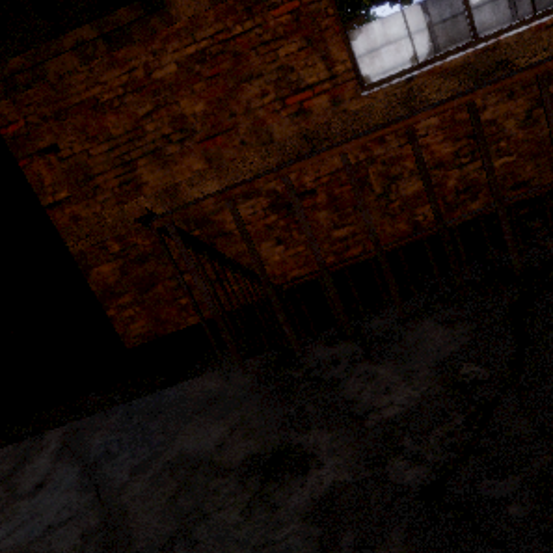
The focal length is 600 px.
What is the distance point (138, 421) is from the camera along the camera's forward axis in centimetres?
270

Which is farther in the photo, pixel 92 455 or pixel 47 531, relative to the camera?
pixel 92 455

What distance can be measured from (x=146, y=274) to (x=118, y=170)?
1.28m

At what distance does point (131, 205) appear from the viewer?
6.62 metres

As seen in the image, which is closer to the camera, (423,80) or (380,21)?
(423,80)

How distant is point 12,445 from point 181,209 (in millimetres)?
1556

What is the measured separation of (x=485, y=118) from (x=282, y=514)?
18.0 feet

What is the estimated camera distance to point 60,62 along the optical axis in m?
4.43

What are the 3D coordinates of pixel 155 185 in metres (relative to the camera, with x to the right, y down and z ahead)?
(-1.35, -1.03, 6.52)

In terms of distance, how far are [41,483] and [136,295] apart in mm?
4616

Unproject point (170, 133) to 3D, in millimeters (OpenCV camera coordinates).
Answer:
(-1149, -1553, 6273)

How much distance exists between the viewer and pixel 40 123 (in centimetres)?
618

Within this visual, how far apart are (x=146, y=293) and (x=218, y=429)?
192 inches

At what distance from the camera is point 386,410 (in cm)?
215

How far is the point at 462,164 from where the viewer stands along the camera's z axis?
653cm

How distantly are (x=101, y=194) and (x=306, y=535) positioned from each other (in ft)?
17.8

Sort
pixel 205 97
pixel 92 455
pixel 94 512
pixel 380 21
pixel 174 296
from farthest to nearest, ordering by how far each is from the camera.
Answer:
pixel 380 21 → pixel 174 296 → pixel 205 97 → pixel 92 455 → pixel 94 512

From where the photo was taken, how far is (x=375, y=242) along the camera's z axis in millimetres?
2436

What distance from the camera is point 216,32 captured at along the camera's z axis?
5.84m

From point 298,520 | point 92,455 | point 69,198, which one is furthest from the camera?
point 69,198

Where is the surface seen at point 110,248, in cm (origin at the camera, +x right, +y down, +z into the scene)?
(-192, -34, 683)

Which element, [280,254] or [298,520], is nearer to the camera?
[298,520]

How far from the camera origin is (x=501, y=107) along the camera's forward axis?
6270 mm
